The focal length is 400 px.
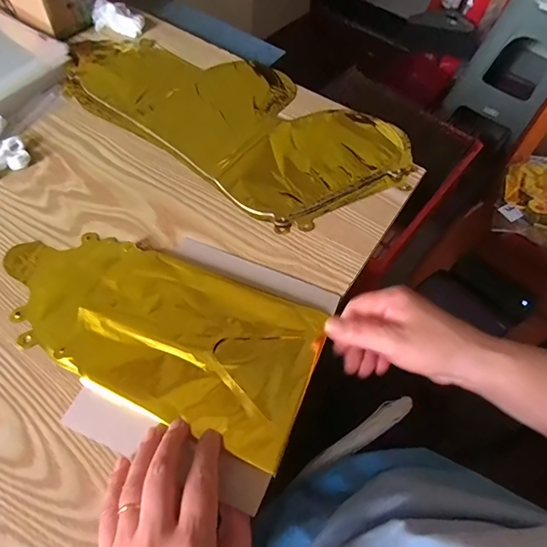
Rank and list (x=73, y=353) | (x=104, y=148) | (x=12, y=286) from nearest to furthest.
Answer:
(x=73, y=353)
(x=12, y=286)
(x=104, y=148)

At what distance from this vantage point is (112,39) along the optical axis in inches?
22.40

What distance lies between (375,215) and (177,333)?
239 millimetres

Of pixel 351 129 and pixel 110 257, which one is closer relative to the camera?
pixel 110 257

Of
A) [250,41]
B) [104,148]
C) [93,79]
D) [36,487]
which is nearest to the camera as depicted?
[36,487]

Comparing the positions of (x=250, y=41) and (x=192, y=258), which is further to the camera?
(x=250, y=41)

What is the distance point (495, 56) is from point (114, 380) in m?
2.057

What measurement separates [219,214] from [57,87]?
288mm

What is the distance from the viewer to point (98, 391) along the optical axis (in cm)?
31.3

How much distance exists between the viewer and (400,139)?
487 mm

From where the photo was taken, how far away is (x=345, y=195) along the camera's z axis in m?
0.440

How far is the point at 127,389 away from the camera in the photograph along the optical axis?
31.5 cm

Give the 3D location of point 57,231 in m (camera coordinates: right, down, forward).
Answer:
(-0.213, -0.042, 0.395)

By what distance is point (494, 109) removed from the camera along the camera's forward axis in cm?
161.9

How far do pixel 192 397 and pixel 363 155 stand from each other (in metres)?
0.326

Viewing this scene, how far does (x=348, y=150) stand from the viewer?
467 millimetres

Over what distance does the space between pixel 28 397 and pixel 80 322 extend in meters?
0.068

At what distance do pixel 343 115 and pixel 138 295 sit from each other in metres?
0.332

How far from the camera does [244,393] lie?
12.22 inches

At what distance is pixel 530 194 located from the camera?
789 mm

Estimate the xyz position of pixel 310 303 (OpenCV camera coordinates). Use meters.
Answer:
(0.034, 0.028, 0.363)

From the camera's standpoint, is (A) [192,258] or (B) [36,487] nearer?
(B) [36,487]

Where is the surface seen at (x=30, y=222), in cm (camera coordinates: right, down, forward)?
(-24.3, -5.1, 39.9)
